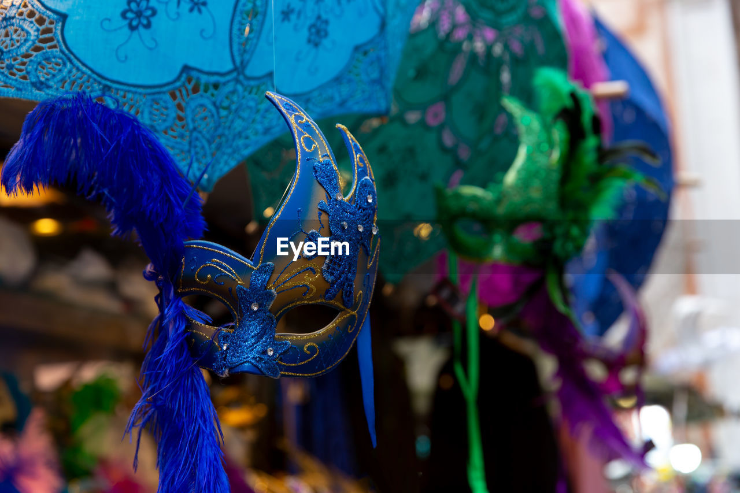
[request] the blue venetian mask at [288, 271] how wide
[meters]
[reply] 0.153 m
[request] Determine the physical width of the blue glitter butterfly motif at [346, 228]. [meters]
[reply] 0.056 m
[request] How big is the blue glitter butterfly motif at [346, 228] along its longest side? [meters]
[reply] 0.119 m
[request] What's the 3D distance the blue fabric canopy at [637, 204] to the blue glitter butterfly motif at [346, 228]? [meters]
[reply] 0.875 m
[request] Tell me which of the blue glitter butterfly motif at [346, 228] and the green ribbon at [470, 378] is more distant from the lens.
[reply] The green ribbon
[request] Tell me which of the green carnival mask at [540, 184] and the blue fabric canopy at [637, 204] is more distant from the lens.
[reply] The blue fabric canopy
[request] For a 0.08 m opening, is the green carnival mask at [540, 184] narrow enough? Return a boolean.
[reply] False
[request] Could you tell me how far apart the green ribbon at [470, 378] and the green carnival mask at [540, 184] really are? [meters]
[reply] 0.241 m
